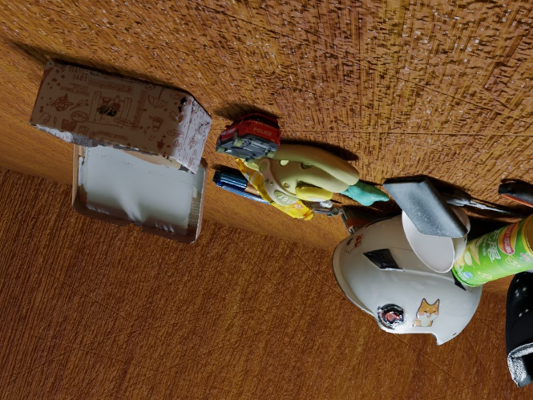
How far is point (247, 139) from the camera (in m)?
0.845
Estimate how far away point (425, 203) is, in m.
0.995
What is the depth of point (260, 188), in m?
1.111
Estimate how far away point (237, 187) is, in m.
1.370
